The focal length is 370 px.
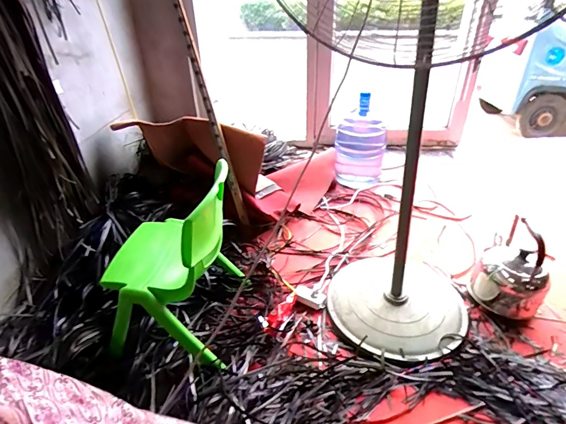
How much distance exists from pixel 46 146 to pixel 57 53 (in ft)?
1.837

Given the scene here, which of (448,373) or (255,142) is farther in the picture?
(255,142)

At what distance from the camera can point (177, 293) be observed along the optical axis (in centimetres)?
93.7

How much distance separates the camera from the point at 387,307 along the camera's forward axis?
1.160 m

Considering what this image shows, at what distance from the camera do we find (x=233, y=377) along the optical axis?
1000mm

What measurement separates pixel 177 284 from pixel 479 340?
90.5 cm

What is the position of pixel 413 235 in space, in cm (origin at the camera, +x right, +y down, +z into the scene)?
(56.2, 10.3, 157.8)

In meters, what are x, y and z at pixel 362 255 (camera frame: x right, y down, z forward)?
(0.316, 0.175, 1.454)

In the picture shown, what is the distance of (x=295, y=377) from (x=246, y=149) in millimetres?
913

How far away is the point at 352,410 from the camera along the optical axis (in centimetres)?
94.0

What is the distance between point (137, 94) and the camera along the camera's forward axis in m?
2.006

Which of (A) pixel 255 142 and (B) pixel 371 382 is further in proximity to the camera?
(A) pixel 255 142

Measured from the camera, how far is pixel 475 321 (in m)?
1.166

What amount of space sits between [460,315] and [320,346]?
0.451m

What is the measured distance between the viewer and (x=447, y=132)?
7.409 feet

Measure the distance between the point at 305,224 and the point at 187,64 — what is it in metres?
0.968

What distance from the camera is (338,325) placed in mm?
1114

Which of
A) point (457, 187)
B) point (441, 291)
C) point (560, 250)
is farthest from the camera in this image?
point (457, 187)

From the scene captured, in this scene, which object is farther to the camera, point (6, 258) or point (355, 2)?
point (6, 258)

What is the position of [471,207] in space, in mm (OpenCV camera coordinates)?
(900, -20, 1748)

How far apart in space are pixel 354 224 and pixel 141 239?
0.905m

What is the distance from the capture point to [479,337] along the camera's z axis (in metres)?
1.108

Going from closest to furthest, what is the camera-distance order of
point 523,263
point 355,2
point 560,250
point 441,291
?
point 355,2, point 523,263, point 441,291, point 560,250
